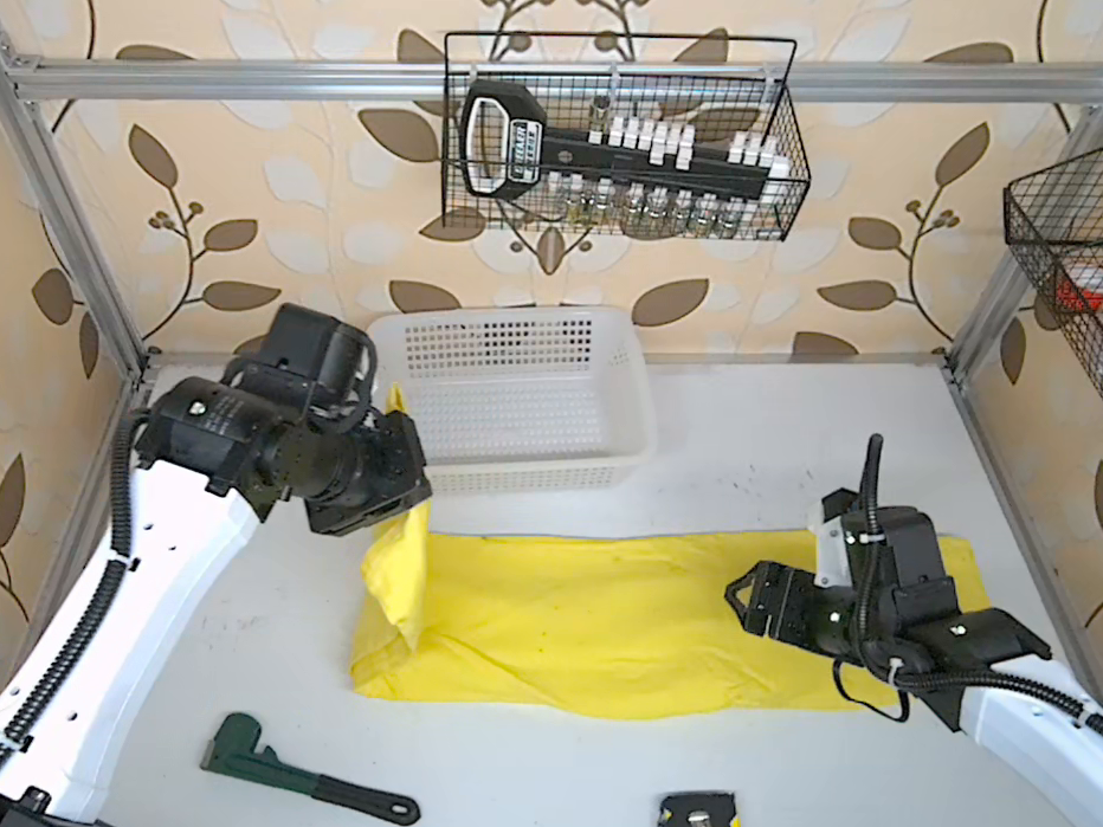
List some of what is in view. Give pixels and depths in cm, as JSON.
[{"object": "green pipe wrench", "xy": [238, 748], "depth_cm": 86.7}, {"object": "red capped item in basket", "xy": [1083, 286], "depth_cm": 82.4}]
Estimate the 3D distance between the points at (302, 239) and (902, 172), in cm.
73.8
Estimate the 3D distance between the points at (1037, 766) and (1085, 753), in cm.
3.3
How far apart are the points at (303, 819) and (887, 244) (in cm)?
96.8
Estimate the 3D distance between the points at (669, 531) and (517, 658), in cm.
26.2
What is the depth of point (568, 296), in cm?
118.5
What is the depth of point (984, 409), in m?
1.241
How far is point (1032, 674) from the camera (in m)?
0.561
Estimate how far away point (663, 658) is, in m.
0.921
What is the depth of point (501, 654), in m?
0.933
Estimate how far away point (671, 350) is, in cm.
123.5
